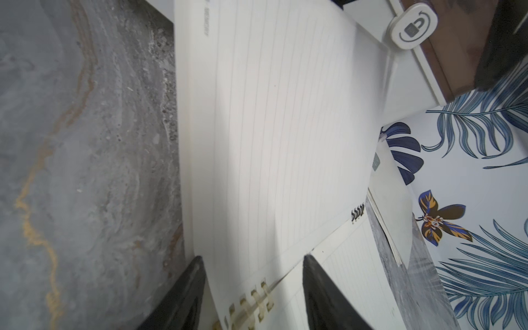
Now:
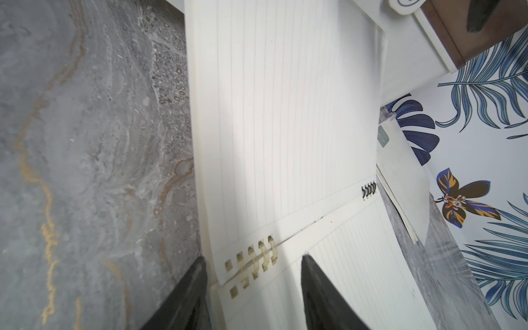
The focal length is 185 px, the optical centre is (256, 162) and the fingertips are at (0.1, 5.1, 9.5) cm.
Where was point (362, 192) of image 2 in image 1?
[351, 216]
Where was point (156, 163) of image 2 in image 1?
[166, 209]
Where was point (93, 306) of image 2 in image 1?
out of view
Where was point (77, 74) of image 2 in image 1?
[85, 112]
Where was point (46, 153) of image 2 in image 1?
[51, 209]
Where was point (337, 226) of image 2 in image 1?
[328, 255]
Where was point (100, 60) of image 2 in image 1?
[109, 95]
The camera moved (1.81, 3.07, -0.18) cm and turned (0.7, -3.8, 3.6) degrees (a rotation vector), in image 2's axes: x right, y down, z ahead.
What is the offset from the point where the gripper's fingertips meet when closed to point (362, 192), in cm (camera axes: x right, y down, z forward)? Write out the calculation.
In image 1: (351, 216)
Lens distortion: small, but non-square pixels can throw off triangulation
Depth ≈ 24.3 cm
Right of the camera ≈ 13.9 cm
Down from the camera ≈ 3.7 cm
From the fingertips = (right, down, depth) − fingertips = (13.9, 3.7, 24.3) − (0.1, 5.1, 9.5) = (13.8, -1.4, 14.8) cm
Between the fingers? no
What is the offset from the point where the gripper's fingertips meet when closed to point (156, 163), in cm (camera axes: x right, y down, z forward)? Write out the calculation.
In image 1: (166, 209)
Lens distortion: small
Corrected for the turn = (166, 209) rotated by (-0.7, 3.8, -3.6) degrees = (184, 215)
Disparity in y = 215 − 163 = 52 px
Pixels from centre = 215 − 162 = 53 px
Depth = (focal length × move down − pixels from centre × move ahead) ÷ disparity = (185 × 3.07 − 53 × (-0.18)) ÷ 52 = (567.95 − (-9.54)) ÷ 52 = 577.49 ÷ 52 = 11.1 cm
Right of the camera = (x − centre x) × depth ÷ focal length = (156 − 256) × 11.1 ÷ 185 = -6.0 cm
Down from the camera = (y − centre y) × depth ÷ focal length = (163 − 162) × 11.1 ÷ 185 = 0.1 cm
From the fingertips = (right, down, depth) − fingertips = (-6.0, 0.1, 11.1) − (0.1, 5.1, 9.5) = (-6.1, -5.0, 1.6) cm
Between the fingers? no
